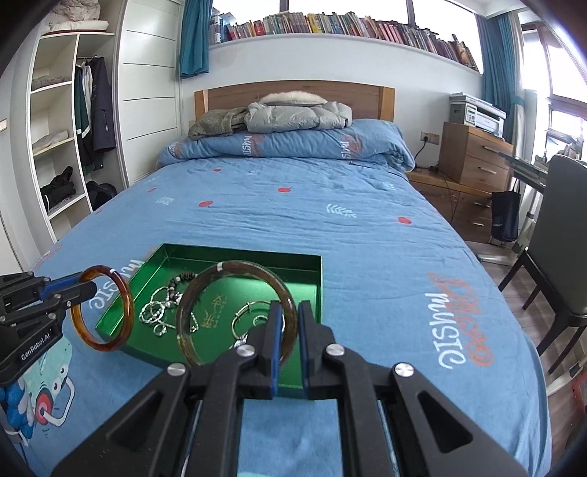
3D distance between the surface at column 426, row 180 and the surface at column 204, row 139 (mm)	1436
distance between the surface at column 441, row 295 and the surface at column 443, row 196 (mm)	1281
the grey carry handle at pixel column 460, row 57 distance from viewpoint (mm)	Not visible.
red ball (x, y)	Red ball not visible.
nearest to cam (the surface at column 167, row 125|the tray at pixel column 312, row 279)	tray at pixel column 312, row 279
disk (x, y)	Disk not visible.
